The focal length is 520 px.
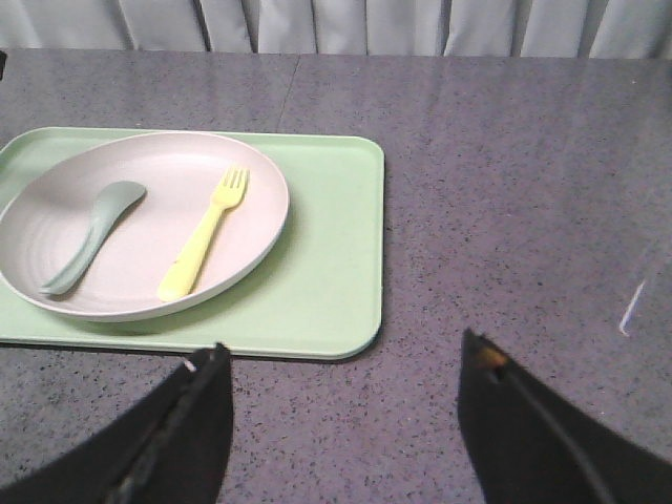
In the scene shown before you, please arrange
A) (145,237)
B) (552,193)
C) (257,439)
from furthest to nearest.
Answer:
(552,193), (145,237), (257,439)

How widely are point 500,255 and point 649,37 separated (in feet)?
1.511

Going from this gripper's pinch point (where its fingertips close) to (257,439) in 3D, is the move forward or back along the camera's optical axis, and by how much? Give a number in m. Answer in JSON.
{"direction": "forward", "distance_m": 0.188}

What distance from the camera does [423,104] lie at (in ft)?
1.962

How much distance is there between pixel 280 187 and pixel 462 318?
18.2 centimetres

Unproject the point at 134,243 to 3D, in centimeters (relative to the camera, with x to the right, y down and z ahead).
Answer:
(-16.0, 0.3, 42.2)

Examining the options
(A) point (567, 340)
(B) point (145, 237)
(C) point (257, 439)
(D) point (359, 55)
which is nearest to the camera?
(C) point (257, 439)

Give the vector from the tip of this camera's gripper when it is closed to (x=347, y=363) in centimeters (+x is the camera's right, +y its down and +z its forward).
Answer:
(0.7, 5.0, 22.5)

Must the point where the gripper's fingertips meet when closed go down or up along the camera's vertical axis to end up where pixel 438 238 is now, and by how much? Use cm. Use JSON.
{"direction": "up", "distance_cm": 3.3}

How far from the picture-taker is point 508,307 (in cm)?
37.5

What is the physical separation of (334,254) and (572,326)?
0.589 feet

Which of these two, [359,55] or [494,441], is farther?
[359,55]

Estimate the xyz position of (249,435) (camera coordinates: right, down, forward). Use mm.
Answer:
(-49, 115, 307)

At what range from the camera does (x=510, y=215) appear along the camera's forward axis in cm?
45.0

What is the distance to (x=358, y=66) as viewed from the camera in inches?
26.54

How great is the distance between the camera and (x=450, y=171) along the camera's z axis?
0.498m

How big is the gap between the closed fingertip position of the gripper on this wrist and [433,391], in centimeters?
22.7

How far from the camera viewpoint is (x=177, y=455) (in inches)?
3.29

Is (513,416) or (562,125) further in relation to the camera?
(562,125)

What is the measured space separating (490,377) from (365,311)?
27.8 cm

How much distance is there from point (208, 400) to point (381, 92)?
1.866ft

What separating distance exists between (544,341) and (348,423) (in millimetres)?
146

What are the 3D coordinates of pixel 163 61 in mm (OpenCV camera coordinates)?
(-226, -238, 694)

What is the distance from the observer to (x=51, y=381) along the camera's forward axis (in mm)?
337

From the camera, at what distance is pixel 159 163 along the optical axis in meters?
0.492

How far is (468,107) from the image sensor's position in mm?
590

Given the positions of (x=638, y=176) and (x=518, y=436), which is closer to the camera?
(x=518, y=436)
